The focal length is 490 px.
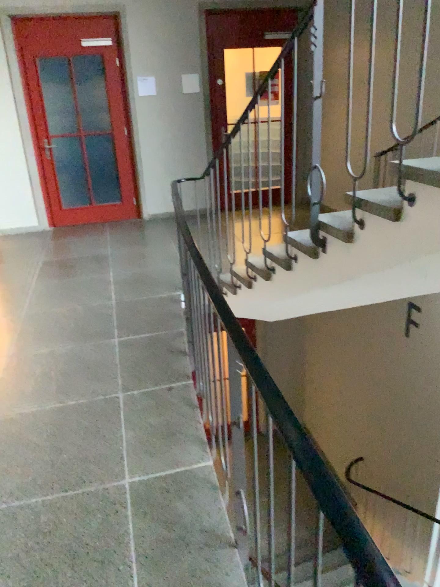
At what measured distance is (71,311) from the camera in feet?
12.5

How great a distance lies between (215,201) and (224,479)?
2099 mm

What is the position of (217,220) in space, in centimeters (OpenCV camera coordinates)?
(-1, -50, 366)

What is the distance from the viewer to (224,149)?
324 centimetres

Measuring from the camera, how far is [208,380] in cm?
220

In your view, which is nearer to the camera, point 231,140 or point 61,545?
point 61,545

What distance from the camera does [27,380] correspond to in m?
2.92

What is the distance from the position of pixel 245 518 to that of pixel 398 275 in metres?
1.15

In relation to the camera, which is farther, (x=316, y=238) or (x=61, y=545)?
(x=316, y=238)

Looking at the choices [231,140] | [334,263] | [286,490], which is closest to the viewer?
[286,490]

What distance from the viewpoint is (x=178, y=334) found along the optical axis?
342 cm

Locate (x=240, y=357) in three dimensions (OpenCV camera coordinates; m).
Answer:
(0.06, 0.21, 1.44)

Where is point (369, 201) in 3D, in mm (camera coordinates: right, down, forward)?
(589, -335, 1915)

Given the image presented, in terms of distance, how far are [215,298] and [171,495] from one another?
32.9 inches

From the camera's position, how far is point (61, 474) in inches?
85.3

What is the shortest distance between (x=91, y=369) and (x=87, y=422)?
1.78ft

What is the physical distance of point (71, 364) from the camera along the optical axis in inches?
121

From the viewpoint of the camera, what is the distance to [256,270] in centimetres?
327

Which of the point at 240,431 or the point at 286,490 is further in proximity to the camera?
the point at 240,431

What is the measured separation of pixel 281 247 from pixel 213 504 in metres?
1.47

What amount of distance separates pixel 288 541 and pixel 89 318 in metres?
2.65

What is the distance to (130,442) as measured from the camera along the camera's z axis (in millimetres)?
2348

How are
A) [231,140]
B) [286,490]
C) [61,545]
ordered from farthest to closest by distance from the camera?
[231,140] → [61,545] → [286,490]
